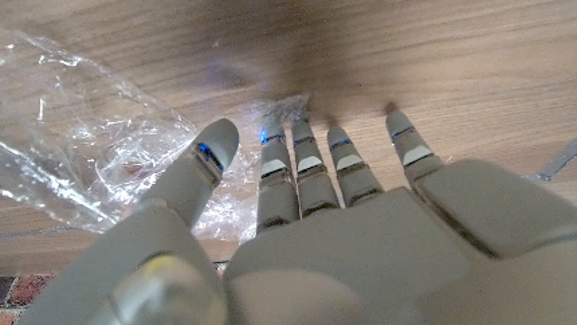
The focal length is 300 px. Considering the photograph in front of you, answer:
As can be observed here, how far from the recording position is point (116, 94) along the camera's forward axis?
0.160 m

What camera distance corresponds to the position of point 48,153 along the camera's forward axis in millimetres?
194

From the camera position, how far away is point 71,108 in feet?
0.547

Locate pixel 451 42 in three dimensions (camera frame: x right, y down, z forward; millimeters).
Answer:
(82, -56, 147)

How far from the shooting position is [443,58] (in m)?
0.157

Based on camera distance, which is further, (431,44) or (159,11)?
(431,44)

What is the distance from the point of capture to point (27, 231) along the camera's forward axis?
0.403 metres

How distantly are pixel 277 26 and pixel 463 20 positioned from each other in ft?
0.286

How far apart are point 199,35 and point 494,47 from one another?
14.9 centimetres

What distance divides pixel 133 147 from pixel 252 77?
3.45 inches

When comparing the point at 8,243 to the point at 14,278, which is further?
the point at 14,278

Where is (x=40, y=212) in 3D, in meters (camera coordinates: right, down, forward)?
(-0.286, 0.053, 0.345)

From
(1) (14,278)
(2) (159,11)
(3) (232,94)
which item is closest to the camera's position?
(2) (159,11)

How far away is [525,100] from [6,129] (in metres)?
0.325

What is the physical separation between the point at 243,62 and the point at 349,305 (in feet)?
0.414

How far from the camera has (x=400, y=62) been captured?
0.520ft

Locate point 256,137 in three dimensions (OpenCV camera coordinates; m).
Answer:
(-0.020, -0.015, 0.186)

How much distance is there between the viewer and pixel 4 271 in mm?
629

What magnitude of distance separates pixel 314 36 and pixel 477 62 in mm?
91

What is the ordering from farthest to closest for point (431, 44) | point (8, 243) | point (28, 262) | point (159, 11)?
point (28, 262), point (8, 243), point (431, 44), point (159, 11)

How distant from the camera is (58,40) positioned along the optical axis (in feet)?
0.456

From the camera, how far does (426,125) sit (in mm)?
212

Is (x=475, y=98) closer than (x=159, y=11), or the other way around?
(x=159, y=11)
